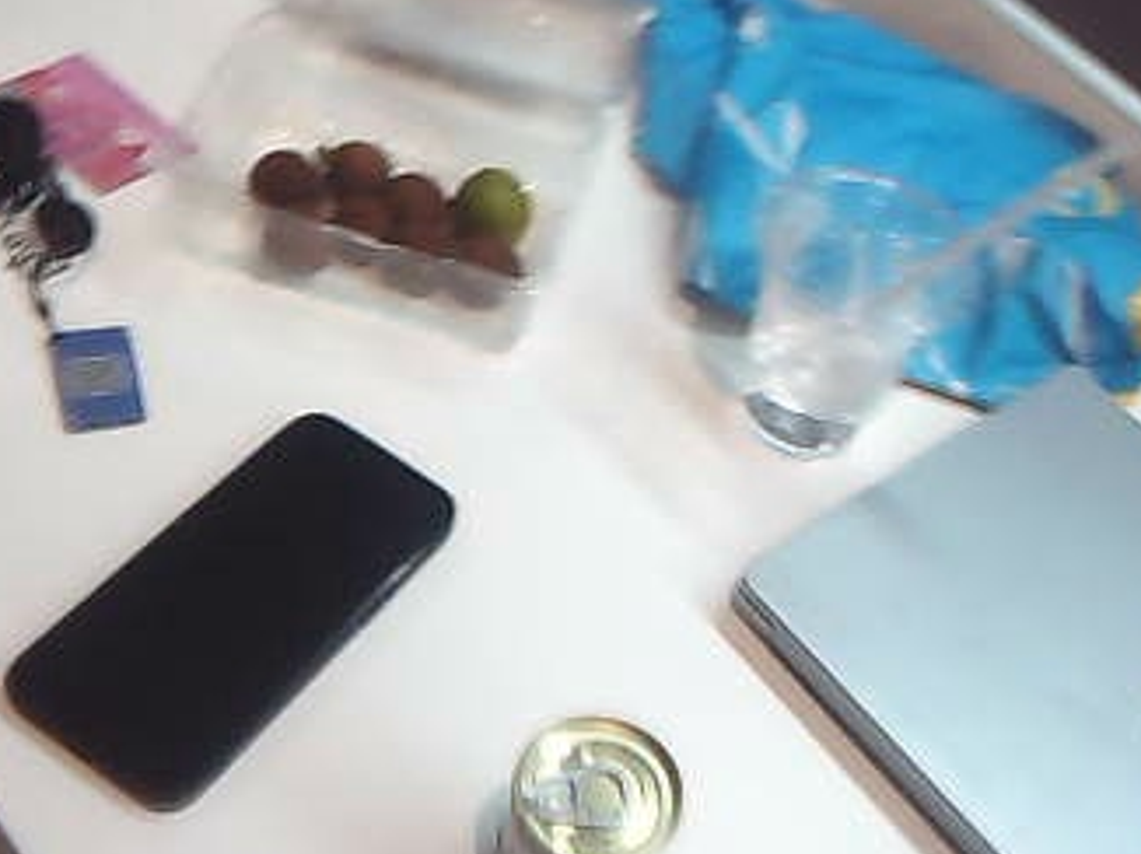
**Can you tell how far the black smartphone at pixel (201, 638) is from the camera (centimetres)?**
57.2 centimetres

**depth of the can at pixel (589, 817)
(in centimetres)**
49.3 centimetres

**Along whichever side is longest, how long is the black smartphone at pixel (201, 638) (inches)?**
6.4 inches

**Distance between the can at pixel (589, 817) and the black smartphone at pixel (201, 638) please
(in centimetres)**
17.0 centimetres

